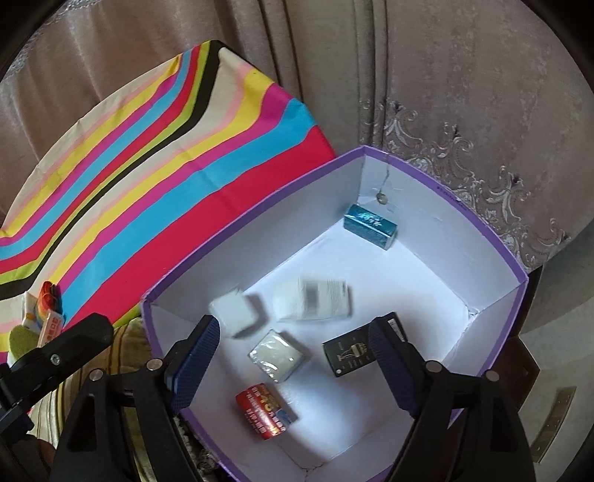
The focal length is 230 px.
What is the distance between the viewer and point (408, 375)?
67 millimetres

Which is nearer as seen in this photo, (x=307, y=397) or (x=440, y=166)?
(x=307, y=397)

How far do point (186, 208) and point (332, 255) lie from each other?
7.60 inches

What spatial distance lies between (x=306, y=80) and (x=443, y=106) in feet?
1.547

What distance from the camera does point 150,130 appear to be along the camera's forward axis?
39.6 cm

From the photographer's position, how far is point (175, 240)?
0.715 feet

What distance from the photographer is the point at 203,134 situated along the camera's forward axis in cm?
33.6

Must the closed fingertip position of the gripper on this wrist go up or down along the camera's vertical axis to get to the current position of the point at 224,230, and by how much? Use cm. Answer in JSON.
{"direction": "up", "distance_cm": 6.0}

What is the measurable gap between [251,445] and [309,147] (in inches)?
13.06

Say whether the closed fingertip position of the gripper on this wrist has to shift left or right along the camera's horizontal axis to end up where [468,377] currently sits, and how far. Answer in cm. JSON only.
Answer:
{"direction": "right", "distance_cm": 6.7}

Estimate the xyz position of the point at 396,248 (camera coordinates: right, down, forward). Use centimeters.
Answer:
(14.0, -1.0, 28.9)

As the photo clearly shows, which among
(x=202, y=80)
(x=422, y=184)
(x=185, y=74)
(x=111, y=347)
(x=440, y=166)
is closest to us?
(x=111, y=347)

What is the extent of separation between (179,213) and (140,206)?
0.090 m

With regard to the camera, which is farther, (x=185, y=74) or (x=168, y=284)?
(x=185, y=74)

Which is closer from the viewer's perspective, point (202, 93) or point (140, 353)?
point (140, 353)

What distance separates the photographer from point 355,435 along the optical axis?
186 mm

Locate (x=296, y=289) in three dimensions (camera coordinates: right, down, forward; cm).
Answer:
(0.4, 3.5, 24.0)

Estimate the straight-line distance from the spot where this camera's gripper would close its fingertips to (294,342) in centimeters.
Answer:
13.7

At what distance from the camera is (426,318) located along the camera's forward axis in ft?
0.785

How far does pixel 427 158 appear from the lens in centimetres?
77.4

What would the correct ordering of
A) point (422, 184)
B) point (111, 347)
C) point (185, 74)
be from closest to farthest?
1. point (111, 347)
2. point (422, 184)
3. point (185, 74)

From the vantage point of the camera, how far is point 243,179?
247 millimetres

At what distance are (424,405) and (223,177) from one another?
0.279m

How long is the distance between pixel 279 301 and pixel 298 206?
0.103 metres

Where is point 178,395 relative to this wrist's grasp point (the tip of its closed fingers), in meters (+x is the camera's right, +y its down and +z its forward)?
(-0.042, 0.014, -0.066)

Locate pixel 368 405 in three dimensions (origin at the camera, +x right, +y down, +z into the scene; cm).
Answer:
(8.3, 16.3, 20.2)

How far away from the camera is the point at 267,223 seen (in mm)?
231
